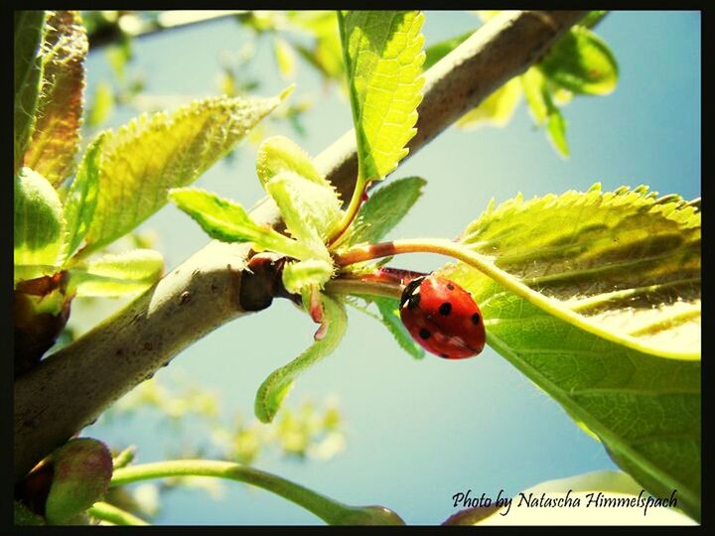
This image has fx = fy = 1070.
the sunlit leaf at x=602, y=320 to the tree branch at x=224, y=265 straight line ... 1 inch.
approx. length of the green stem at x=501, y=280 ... 1 inch.
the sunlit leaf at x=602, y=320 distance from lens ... 3 inches.
